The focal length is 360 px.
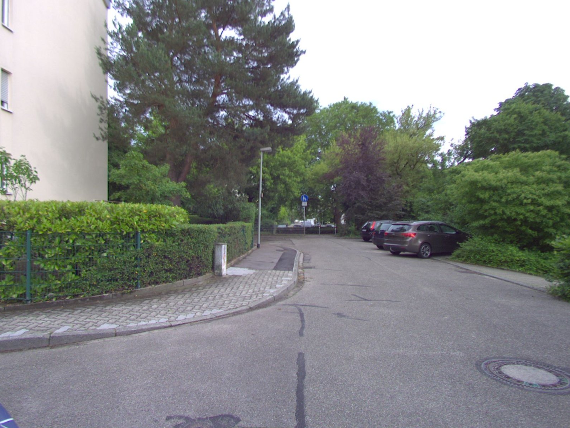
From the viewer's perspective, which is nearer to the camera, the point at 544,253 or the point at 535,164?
the point at 544,253

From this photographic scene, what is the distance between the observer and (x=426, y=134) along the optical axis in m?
38.3

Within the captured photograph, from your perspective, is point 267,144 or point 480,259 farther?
point 267,144

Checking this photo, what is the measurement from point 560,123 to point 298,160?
2142 cm

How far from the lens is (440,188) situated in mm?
24319

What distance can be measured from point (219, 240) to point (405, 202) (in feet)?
81.0

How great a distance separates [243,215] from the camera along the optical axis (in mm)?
15471

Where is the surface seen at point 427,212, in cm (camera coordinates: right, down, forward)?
(958, -12, 2490)

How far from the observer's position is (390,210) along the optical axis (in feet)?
92.9

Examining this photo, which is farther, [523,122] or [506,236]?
[523,122]

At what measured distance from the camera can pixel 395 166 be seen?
3161 cm

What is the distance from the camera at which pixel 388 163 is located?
31.9m

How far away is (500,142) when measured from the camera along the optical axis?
2953cm

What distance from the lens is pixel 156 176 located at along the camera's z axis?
11.4m

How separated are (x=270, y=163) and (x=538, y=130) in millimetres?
20628

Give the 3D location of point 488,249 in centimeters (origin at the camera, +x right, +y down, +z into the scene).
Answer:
(740, 127, 1357)

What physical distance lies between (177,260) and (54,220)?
2.29 meters

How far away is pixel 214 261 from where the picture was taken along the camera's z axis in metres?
8.69

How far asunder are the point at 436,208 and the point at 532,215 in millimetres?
9663

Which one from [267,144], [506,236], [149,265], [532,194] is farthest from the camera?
[267,144]

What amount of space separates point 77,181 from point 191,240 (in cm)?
1157

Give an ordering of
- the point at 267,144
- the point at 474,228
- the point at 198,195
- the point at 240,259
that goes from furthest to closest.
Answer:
the point at 198,195, the point at 267,144, the point at 474,228, the point at 240,259

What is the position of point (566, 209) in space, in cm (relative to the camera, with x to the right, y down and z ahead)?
(945, -14, 1274)
